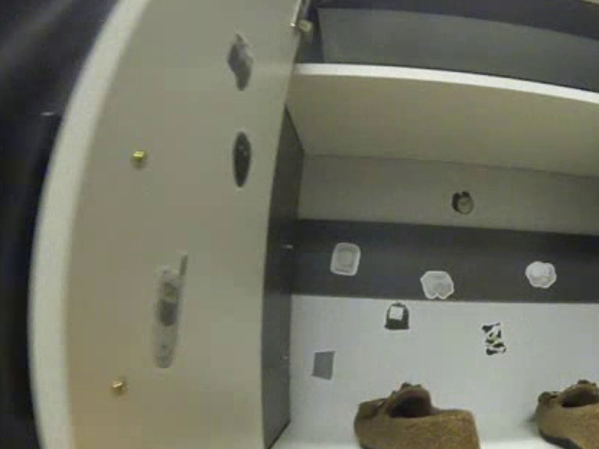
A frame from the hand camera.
what is the distance from camera to the spot at (x=503, y=256) minus the distance to the spot at (x=194, y=221)
Roughly is fine. Answer: 35 centimeters
what is the distance from camera to the spot at (x=335, y=238) minus the distance to the spot at (x=160, y=192)
Roughly is fine. Answer: 43 centimeters
Estimate how far the spot at (x=341, y=305) lies from the spot at (x=503, y=256) in the physical scene. Roughly is fine. Answer: 24 centimeters
